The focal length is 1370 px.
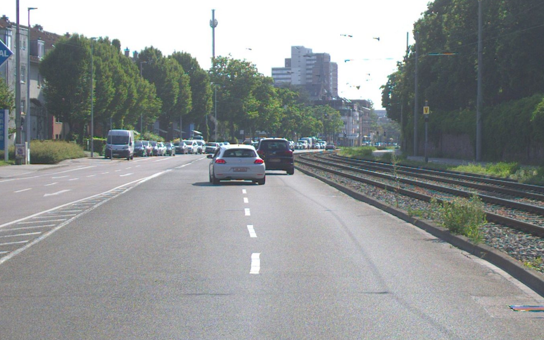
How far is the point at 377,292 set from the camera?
45.1 feet

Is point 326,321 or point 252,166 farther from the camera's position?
point 252,166

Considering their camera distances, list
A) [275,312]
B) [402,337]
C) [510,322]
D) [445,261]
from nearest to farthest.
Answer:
1. [402,337]
2. [510,322]
3. [275,312]
4. [445,261]

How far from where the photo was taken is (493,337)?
35.0ft

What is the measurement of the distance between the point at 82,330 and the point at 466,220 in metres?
11.3

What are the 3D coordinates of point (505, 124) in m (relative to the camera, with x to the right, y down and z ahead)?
(13.67, -2.62, 79.63)

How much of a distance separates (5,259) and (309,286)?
4.65 m

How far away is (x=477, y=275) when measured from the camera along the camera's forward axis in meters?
15.4

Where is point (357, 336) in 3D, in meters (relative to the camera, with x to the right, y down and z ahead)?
(0.67, 1.29, 10.63)

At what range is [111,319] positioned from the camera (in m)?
11.5

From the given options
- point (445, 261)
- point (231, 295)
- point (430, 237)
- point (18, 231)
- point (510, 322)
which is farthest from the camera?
point (18, 231)

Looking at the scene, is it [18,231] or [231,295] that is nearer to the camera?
[231,295]

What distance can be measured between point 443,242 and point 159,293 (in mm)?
7724

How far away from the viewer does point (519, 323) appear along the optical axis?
1144 cm

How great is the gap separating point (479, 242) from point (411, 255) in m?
1.59

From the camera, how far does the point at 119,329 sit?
10.9 meters

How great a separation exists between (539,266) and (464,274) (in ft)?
2.80

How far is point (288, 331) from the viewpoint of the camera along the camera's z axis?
10.9 meters

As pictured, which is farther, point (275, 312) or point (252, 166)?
point (252, 166)

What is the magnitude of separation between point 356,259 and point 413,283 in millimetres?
2795

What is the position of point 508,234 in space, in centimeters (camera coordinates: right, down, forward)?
(364, 99, 2100)

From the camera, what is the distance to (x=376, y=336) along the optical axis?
10.7 m

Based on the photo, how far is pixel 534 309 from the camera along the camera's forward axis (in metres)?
12.5
